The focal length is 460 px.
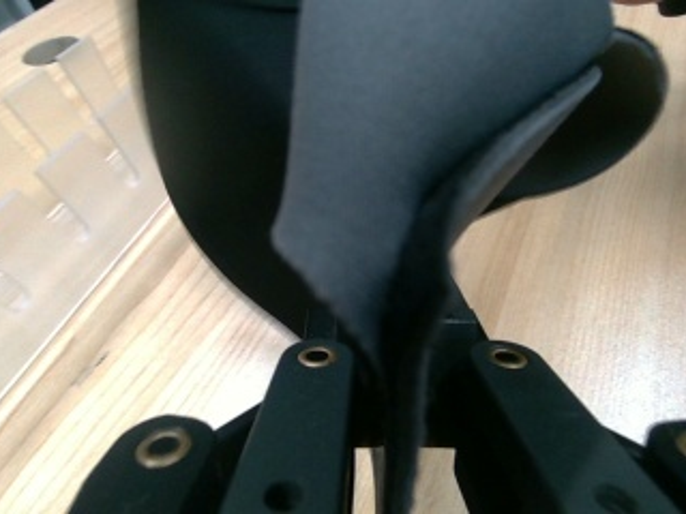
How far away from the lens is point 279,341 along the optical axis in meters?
0.21

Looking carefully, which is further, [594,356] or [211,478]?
[594,356]

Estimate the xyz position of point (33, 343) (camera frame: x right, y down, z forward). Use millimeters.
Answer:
(-140, 39, 206)

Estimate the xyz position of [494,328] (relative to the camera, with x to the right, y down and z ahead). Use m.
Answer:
(0.065, 0.031, 0.199)

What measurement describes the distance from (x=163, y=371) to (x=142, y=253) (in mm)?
72

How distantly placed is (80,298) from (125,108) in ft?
0.31

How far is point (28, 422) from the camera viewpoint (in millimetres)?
192

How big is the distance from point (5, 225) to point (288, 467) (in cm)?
18.5

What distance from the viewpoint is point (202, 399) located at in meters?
0.19

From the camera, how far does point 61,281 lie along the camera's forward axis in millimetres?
212

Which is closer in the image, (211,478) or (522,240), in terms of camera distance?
(211,478)

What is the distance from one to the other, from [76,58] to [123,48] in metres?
0.16

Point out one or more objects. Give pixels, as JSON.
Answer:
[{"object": "strap", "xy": [421, 161]}]

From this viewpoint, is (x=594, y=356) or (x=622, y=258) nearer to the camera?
(x=594, y=356)

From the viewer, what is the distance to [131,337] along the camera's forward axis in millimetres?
214

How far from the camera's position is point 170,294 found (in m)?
0.23

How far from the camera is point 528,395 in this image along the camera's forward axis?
6.3 centimetres

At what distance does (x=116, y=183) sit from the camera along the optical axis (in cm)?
22.7
